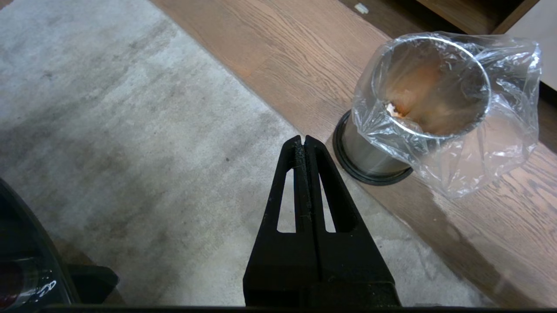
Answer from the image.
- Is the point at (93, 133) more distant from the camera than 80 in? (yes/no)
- No
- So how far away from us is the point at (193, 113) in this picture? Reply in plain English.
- The distance between the lens and the point at (193, 113) is 32.4 in.
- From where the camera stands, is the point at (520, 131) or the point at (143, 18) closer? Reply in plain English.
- The point at (520, 131) and the point at (143, 18) differ in depth, and the closer of them is the point at (520, 131).
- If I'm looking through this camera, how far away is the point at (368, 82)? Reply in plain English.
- The camera's distance to the point at (368, 82) comes out to 19.1 in.
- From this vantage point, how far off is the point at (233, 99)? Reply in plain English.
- The photo places the point at (233, 99) at a depth of 32.7 in.
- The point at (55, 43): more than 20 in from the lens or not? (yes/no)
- Yes
